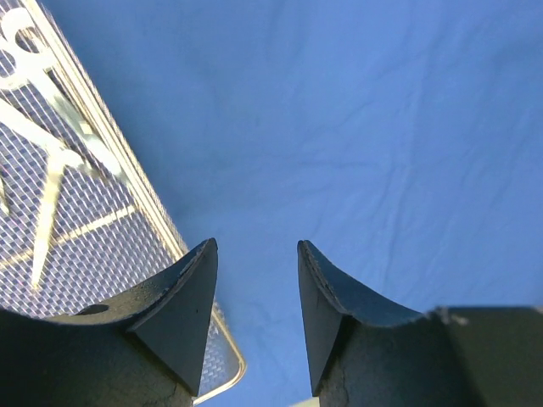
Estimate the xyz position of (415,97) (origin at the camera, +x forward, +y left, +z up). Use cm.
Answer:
(31.5, -13.8, 10.5)

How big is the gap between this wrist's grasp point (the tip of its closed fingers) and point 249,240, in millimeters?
181

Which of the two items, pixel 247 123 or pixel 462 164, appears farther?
pixel 462 164

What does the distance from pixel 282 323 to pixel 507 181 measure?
326 mm

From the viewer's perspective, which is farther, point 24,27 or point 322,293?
point 24,27

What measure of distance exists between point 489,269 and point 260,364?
350mm

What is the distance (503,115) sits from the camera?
358 millimetres

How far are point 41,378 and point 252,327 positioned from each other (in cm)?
36.1

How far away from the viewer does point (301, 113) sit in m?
0.288

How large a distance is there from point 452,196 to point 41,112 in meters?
0.407

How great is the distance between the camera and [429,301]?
1.528ft

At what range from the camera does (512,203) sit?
427mm

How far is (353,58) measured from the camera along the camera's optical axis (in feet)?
0.918

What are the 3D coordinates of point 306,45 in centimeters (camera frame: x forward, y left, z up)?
(26.4, -2.9, 12.9)

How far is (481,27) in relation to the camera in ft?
0.997

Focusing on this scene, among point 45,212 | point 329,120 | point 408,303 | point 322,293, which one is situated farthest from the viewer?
point 408,303

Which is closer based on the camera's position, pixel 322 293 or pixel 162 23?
pixel 322 293

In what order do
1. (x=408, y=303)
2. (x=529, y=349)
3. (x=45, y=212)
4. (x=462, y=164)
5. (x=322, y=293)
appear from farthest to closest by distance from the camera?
(x=408, y=303) > (x=462, y=164) > (x=45, y=212) > (x=322, y=293) > (x=529, y=349)

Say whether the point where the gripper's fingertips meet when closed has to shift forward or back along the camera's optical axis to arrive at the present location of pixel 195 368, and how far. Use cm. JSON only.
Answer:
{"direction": "back", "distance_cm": 4.3}

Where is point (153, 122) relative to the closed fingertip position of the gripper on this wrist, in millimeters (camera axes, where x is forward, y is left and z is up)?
(105, 84, 82)

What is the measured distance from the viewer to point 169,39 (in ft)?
0.766

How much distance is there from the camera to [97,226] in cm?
27.2

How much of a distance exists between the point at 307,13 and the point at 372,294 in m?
0.240

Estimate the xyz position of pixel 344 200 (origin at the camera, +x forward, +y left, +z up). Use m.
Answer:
(0.343, -0.077, 0.007)

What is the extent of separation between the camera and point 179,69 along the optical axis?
244 mm

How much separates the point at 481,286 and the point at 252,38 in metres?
0.472

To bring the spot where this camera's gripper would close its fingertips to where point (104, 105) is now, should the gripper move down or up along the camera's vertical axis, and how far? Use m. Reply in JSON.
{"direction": "up", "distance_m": 0.087}
